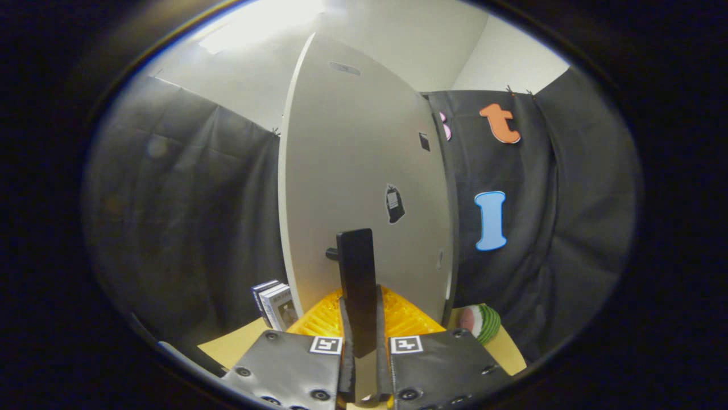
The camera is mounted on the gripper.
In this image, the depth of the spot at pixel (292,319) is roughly 638 millimetres.
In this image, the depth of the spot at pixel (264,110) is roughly 1180 millimetres.
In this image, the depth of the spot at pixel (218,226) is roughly 549 millimetres.
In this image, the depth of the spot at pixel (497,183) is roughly 673 millimetres.
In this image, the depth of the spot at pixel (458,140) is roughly 726 millimetres.
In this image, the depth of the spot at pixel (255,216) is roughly 696 millimetres.
